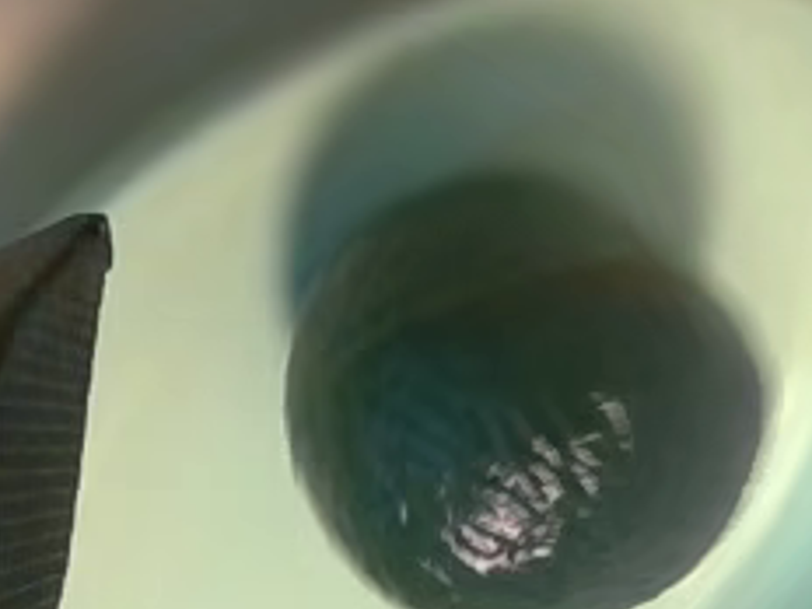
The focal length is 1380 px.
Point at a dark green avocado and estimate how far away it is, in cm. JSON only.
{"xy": [519, 414], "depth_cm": 16.6}
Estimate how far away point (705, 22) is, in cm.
19.6
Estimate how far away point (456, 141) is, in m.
0.186
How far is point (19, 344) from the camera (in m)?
0.103
